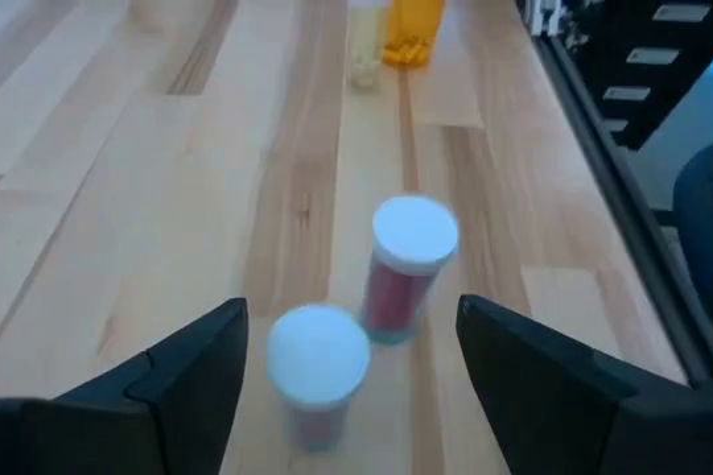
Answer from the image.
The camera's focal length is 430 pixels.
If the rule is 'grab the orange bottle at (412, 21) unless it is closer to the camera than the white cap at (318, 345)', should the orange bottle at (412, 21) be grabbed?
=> yes
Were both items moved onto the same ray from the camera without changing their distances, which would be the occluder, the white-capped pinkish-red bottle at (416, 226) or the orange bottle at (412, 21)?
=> the white-capped pinkish-red bottle
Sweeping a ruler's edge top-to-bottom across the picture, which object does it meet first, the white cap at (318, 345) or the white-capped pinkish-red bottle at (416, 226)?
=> the white-capped pinkish-red bottle
